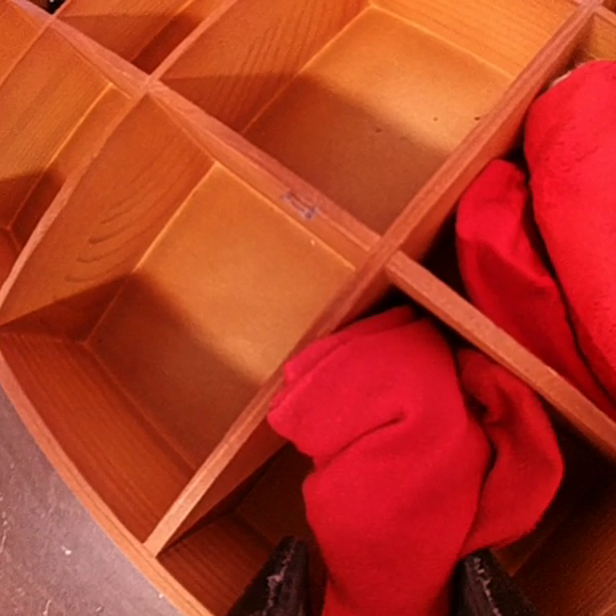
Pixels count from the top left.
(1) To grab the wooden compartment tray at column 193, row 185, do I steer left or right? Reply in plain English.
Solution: Pretty sure it's left.
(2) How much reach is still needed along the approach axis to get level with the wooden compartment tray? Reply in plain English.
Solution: Around 9 cm to go.
